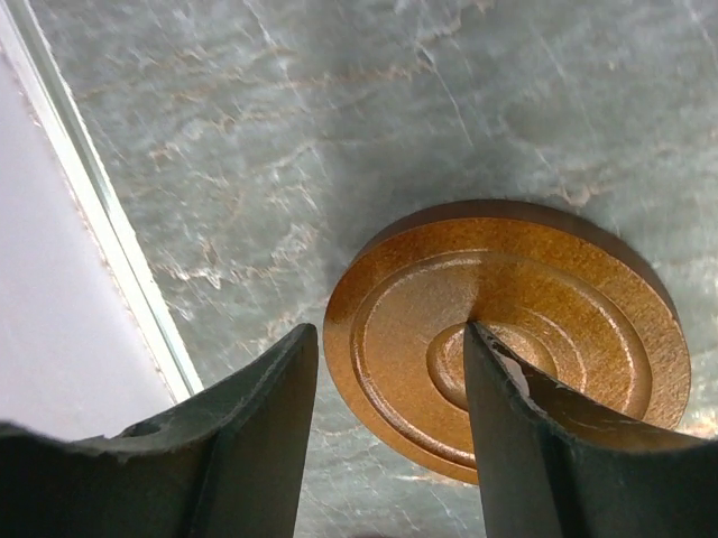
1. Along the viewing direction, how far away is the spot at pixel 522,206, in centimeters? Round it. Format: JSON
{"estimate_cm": 13}
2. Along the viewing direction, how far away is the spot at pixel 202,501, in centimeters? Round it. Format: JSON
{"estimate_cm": 6}
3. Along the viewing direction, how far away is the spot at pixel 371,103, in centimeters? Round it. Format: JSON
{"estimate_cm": 13}
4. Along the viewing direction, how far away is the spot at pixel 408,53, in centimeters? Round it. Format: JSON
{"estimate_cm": 12}
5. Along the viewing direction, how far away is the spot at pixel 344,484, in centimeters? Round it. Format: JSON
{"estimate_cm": 22}
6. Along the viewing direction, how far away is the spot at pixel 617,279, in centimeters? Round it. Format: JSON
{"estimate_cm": 12}
